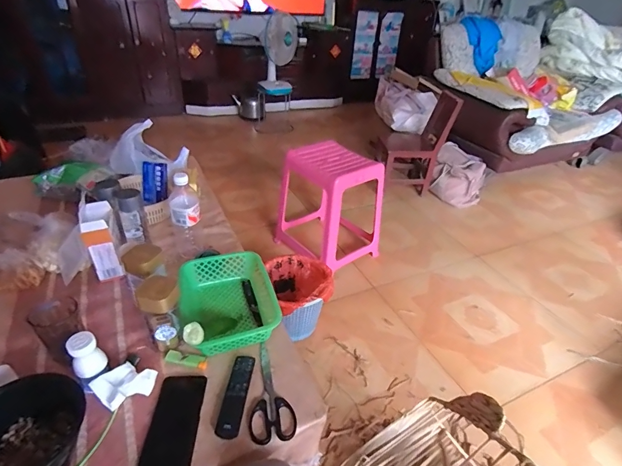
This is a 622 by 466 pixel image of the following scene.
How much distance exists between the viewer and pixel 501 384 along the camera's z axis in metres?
1.168

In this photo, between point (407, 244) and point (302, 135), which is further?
point (302, 135)

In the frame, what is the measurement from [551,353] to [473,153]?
1.276 meters

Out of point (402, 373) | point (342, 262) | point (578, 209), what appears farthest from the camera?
point (578, 209)

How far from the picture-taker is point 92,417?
58.7 cm

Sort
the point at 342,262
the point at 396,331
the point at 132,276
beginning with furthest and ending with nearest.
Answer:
1. the point at 342,262
2. the point at 396,331
3. the point at 132,276

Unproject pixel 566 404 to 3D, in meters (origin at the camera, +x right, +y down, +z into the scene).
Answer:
(0.792, 0.533, 1.126)

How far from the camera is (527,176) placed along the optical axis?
2396mm

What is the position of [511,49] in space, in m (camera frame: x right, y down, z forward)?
(1.301, -1.188, 2.350)

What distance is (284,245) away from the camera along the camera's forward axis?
164.3 cm

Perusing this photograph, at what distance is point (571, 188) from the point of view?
2299 millimetres

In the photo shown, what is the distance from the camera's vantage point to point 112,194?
2.765 feet

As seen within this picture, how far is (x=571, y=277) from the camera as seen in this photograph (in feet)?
5.250

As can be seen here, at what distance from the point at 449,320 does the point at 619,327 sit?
66.8cm

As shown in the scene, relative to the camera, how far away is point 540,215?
197.2 cm

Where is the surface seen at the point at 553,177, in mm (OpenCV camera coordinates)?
(1615, -369, 2412)

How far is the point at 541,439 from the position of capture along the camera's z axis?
1043 mm

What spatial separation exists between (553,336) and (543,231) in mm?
698

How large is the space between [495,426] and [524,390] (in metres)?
0.869

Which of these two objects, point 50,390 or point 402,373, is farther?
point 402,373

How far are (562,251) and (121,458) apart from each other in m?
1.914

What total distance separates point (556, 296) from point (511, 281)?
0.176 m

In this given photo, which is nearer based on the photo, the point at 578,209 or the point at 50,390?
the point at 50,390
